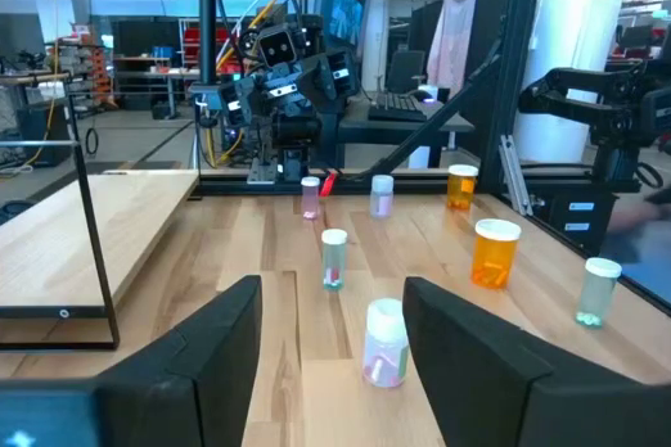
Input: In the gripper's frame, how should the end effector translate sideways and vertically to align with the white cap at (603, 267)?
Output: right by 0.228 meters, then down by 0.088 meters
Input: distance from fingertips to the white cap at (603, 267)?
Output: 0.312 meters
